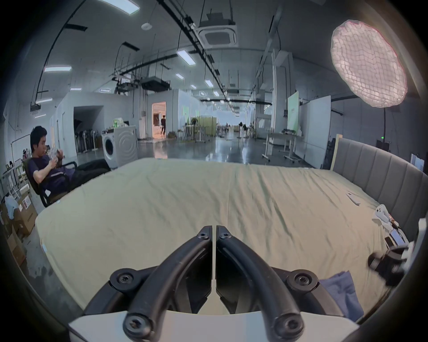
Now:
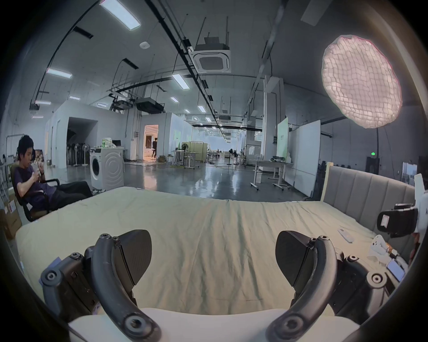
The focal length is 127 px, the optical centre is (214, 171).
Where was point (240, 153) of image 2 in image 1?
[250, 127]
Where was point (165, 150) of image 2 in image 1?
[175, 126]
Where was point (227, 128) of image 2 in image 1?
[235, 101]
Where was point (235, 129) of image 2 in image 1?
[244, 102]
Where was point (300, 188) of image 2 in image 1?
[310, 161]
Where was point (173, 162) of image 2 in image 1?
[183, 137]
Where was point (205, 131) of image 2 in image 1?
[212, 106]
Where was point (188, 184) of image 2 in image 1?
[200, 157]
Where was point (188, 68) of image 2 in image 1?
[193, 44]
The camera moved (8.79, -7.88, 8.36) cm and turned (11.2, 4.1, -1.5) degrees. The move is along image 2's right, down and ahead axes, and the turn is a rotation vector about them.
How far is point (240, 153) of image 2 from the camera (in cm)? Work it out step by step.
In image 1: (250, 127)
Lens distortion: small
Corrected for the turn = (250, 127) rotated by (-11.2, -4.1, 1.5) degrees = (240, 155)
Parallax in y = 155 - 153 = 2 px, too small to triangulate
Depth ≈ 694.3 cm
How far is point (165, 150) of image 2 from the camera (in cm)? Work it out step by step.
In image 1: (175, 126)
Lens distortion: small
Corrected for the turn = (175, 126) rotated by (-11.2, -4.1, 1.5) degrees = (168, 151)
Parallax in x = 168 - 165 = 3 px, too small to triangulate
Depth ≈ 672.6 cm
